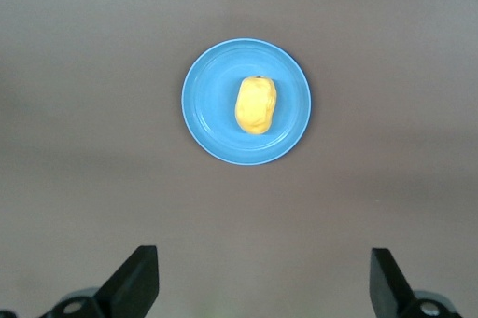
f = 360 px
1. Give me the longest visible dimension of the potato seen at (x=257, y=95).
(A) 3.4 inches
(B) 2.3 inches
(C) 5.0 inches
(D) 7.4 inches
A
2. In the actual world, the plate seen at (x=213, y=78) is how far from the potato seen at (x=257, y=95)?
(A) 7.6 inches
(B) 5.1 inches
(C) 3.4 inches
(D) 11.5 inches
C
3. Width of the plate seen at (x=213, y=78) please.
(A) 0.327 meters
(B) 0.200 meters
B
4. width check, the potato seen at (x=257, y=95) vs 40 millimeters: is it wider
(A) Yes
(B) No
A
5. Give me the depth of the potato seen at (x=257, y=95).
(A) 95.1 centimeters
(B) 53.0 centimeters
B
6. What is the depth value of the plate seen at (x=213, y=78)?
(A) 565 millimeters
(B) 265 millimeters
A
